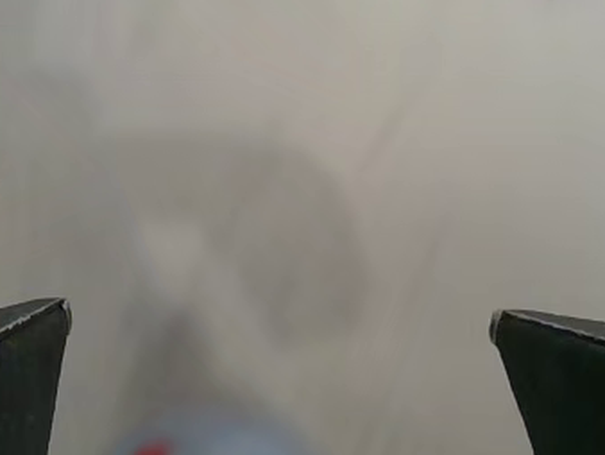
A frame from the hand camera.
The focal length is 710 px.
Prompt: I need the actual distance from pixel 306,280 to pixel 52,205, not the on-screen one. Use a full sentence.
Response: The Euclidean distance from pixel 306,280 to pixel 52,205 measures 5.5 cm.

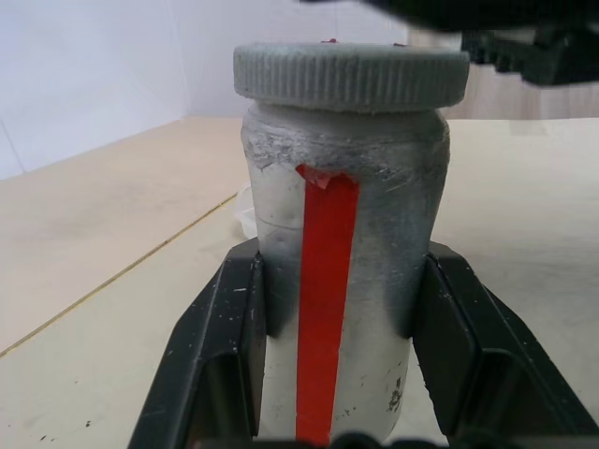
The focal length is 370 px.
Prompt: I need the actual distance from the jar at 339,281 to pixel 364,327, not the on-screen one. Use a full sentence.
Response: The Euclidean distance from the jar at 339,281 to pixel 364,327 measures 1.4 cm.

